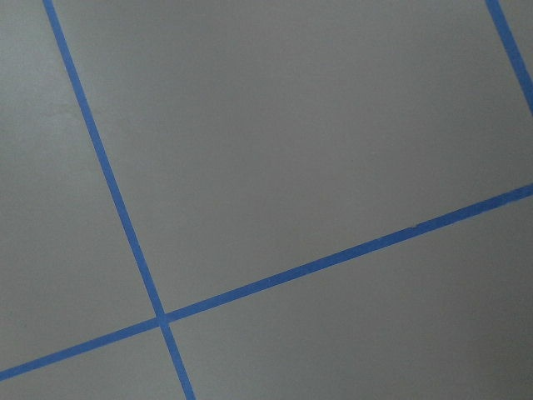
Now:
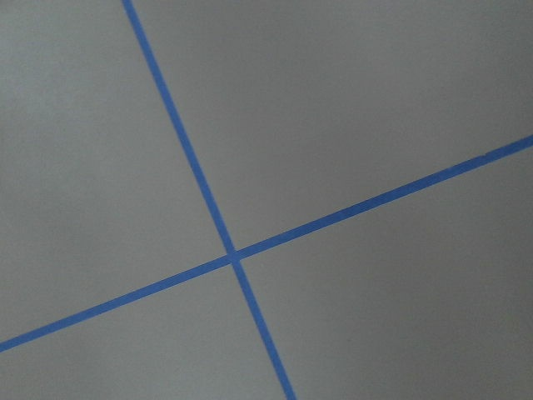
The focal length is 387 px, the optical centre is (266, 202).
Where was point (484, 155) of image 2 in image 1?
[415, 226]
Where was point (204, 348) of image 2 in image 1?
out of view
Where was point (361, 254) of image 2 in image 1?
[288, 323]
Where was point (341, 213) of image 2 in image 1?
[269, 281]
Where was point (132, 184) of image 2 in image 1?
[67, 242]
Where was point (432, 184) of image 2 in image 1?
[361, 255]
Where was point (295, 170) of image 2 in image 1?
[223, 234]
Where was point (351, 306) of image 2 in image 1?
[277, 376]
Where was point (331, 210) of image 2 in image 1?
[259, 277]
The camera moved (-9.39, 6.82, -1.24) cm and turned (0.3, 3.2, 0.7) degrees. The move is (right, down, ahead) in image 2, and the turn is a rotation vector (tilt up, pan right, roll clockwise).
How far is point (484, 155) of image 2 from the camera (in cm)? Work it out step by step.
In image 1: (415, 226)
Lens distortion: small
Corrected for the turn = (415, 226) rotated by (-0.3, -3.2, -0.7) degrees = (391, 226)
Shift in x = 391 − 484 = -93 px
Pixels from centre = 391 − 266 = 125 px
Depth = (focal length × move right − pixels from centre × move ahead) ÷ shift = (387 × (-9.39) − 125 × (-1.24)) ÷ (-93) = (-3633.93 − (-155)) ÷ (-93) = -3478.93 ÷ (-93) = 37.4 cm
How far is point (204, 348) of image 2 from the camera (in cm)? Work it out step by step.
In image 1: out of view, so can't triangulate
Depth ≈ 41.6 cm
